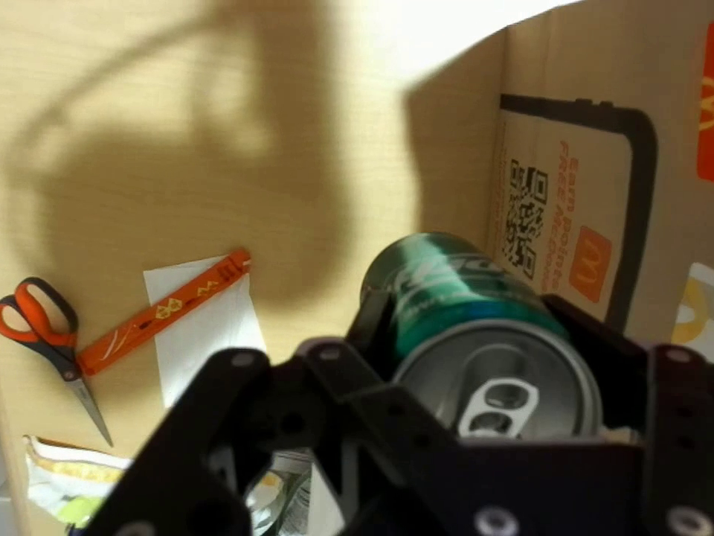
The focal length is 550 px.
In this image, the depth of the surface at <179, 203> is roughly 51.9 cm.
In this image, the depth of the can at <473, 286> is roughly 13.8 cm.
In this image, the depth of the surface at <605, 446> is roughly 9.4 cm.
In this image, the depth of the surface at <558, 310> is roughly 14.8 cm.
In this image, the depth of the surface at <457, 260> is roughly 15.7 cm.
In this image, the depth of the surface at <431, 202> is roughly 52.2 cm.
